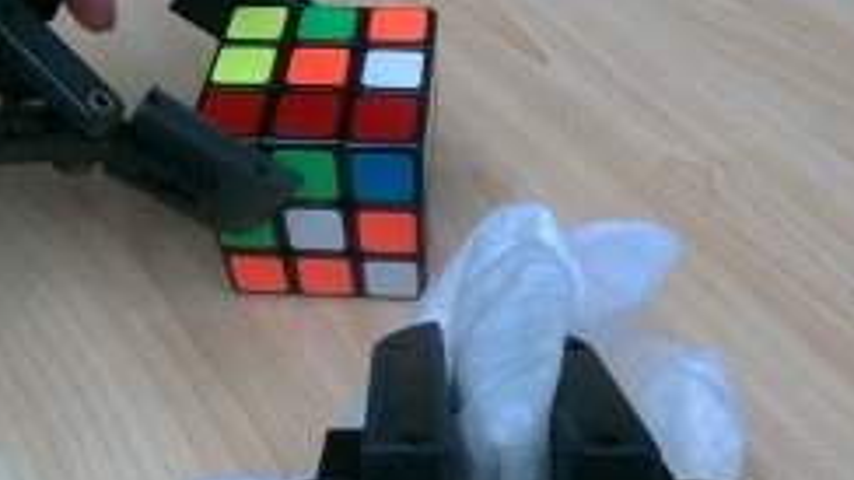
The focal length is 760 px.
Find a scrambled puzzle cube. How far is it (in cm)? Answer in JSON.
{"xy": [316, 92], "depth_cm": 18.2}
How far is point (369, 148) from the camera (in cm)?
17.2
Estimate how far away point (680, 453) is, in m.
0.116
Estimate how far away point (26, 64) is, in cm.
14.8
